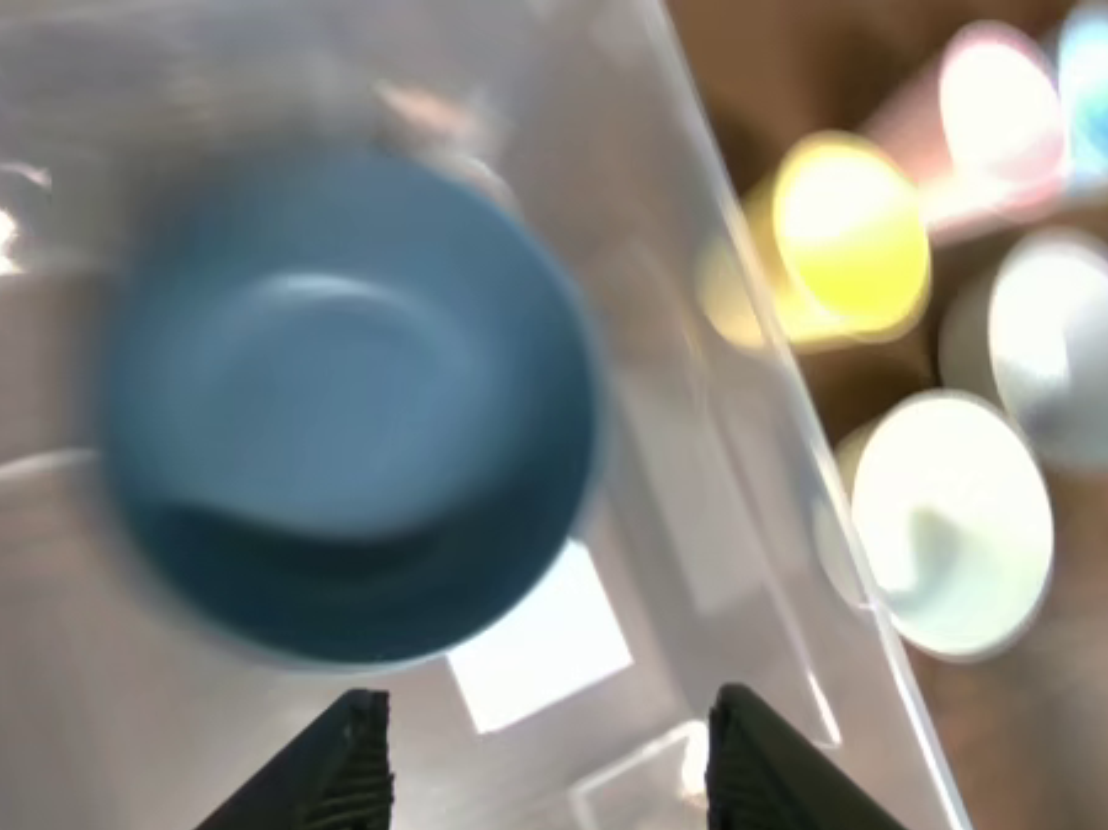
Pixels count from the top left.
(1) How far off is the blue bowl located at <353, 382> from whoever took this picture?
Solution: 32.7 centimetres
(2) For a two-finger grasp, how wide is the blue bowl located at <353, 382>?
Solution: 17.8 centimetres
